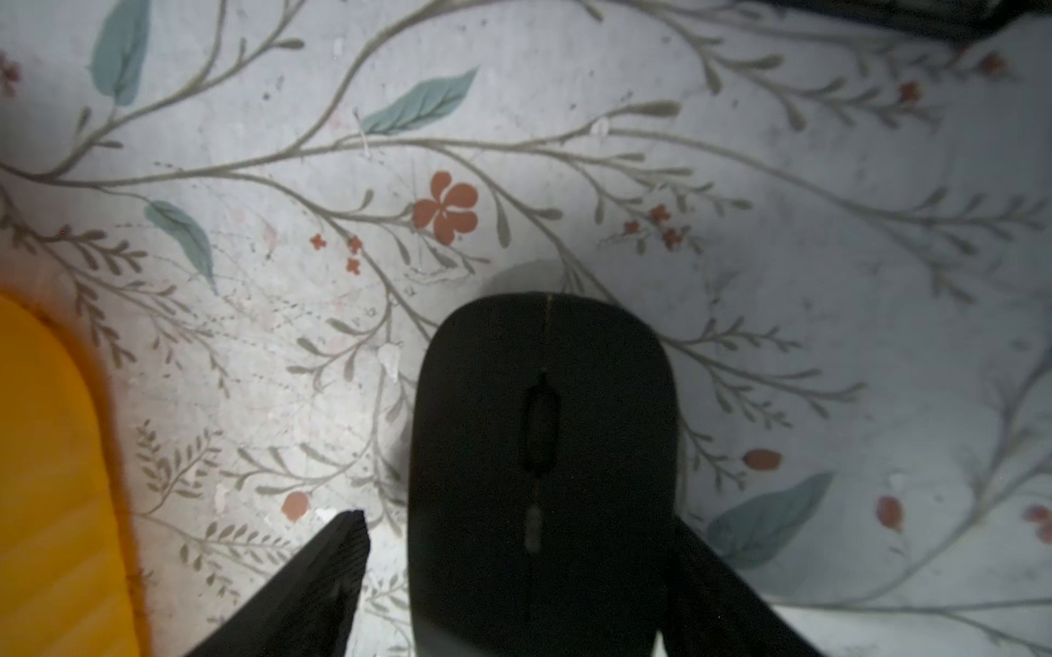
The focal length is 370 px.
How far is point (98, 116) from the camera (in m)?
0.094
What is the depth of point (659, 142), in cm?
7.8
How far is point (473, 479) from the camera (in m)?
0.077
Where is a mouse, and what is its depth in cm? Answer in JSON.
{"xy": [542, 502], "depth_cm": 7.5}
